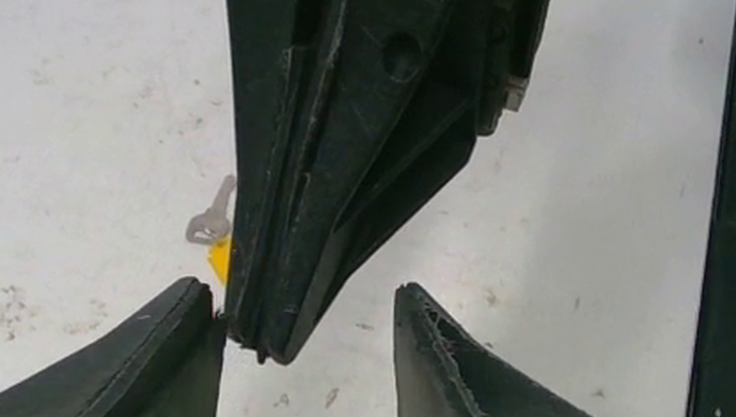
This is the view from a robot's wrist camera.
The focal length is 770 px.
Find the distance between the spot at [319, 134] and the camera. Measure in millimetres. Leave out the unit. 168
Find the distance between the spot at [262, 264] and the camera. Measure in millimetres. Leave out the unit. 180
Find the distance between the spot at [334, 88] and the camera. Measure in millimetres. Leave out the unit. 162
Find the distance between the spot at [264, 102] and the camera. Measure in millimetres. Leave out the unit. 168
